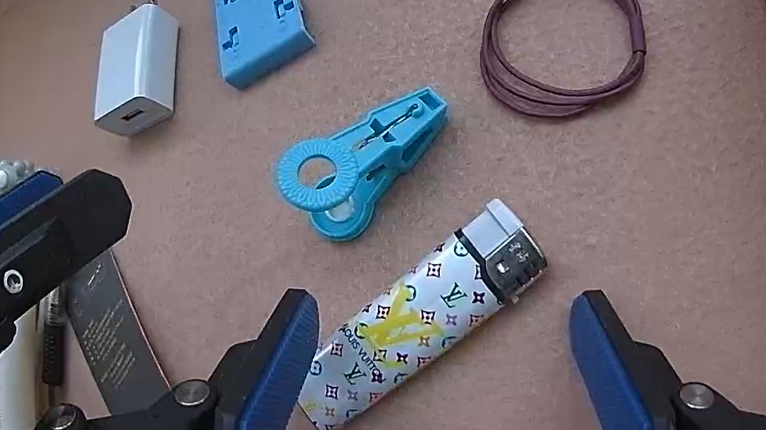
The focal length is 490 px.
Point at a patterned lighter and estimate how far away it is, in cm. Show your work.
Location: (423, 315)
Edges: (389, 289), (443, 355)
Size in pixels = sqrt((443 - 389)^2 + (355 - 289)^2) = 85 px
Actual size ≈ 2.2 cm
Depth = focal length * actual size / size in pixels = 490 * 2.2 / 85 = 12.7 cm
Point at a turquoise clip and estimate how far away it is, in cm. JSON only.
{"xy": [364, 162], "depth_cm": 12.2}
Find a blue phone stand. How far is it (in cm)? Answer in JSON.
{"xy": [260, 5], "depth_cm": 16.7}
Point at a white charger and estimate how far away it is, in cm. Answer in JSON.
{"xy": [137, 70], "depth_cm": 15.9}
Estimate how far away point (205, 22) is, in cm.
18.3
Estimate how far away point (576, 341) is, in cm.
11.1
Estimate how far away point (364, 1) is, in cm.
16.2
